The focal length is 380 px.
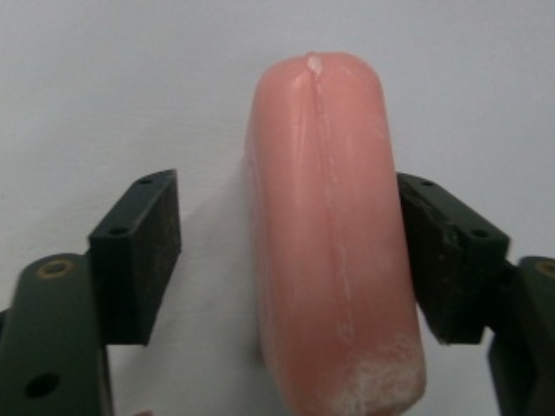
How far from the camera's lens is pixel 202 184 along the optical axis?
128 mm

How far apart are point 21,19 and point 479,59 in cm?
17.3

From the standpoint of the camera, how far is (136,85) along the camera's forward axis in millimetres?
131

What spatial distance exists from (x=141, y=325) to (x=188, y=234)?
5.1 centimetres

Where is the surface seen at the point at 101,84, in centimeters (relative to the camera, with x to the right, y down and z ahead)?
(-6.2, -4.4, 13.0)

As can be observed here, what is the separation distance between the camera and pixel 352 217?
0.253ft

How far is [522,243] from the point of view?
0.140 meters

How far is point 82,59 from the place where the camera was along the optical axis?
130 millimetres

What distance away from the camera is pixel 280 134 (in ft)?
0.267

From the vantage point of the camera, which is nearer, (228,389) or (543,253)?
(228,389)

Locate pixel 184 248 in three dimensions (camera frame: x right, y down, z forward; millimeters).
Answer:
(-31, 14, 124)

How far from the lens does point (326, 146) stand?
79 mm

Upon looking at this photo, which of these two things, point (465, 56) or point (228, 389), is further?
point (465, 56)

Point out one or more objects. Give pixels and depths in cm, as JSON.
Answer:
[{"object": "sausage", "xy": [333, 234], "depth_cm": 7.6}]

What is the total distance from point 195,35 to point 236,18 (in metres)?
0.017

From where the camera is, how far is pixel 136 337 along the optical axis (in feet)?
0.251

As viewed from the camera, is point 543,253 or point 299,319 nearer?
point 299,319

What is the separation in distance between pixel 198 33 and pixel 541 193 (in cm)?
14.1
